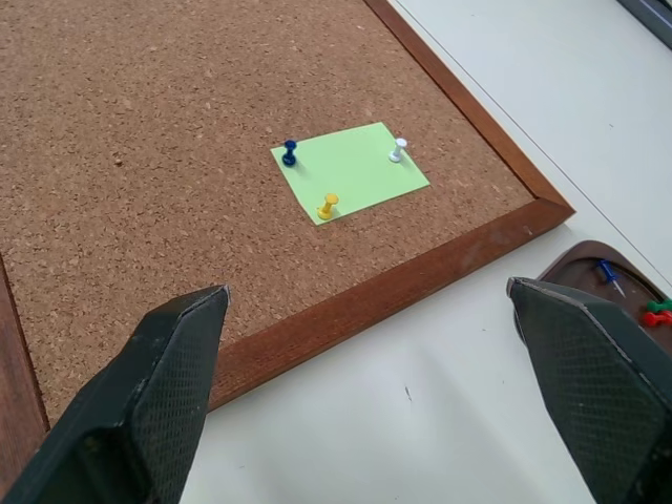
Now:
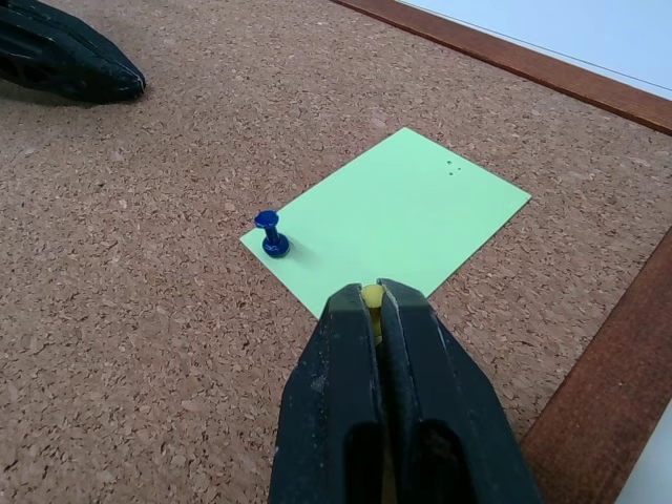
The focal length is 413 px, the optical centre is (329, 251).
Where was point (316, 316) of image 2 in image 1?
[298, 200]
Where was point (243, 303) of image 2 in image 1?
[263, 182]
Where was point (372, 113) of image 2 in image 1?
[367, 105]
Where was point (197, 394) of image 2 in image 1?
[232, 214]
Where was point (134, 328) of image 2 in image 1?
[206, 174]
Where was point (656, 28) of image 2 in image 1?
[569, 115]
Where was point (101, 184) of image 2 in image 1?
[196, 88]
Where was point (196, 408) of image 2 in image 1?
[230, 220]
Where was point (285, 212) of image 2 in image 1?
[299, 144]
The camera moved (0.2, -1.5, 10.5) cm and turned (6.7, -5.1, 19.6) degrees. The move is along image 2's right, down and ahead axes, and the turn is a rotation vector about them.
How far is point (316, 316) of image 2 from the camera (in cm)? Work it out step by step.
Same point in image 1: (298, 200)
Lens distortion: small
Corrected for the turn = (298, 200) rotated by (-6.7, 5.1, -19.6) degrees = (327, 255)
Disparity in y = 255 - 316 = -61 px
Pixels from centre = 255 - 251 = 4 px
Depth = (focal length * move down - pixels from centre * move ahead) / disparity = (413 * (-1.5) - 4 * 10.5) / (-61) = (-619.5 - 42) / (-61) = -661.5 / (-61) = 10.8 cm
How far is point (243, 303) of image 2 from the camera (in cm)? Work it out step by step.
Same point in image 1: (263, 182)
Lens distortion: small
Corrected for the turn = (263, 182) rotated by (-6.7, 5.1, -19.6) degrees = (289, 250)
Disparity in y = 250 - 303 = -53 px
Pixels from centre = 250 - 251 = -1 px
Depth = (focal length * move down - pixels from centre * move ahead) / disparity = (413 * (-1.5) - (-1) * 10.5) / (-53) = (-619.5 - (-10.5)) / (-53) = -609 / (-53) = 11.5 cm
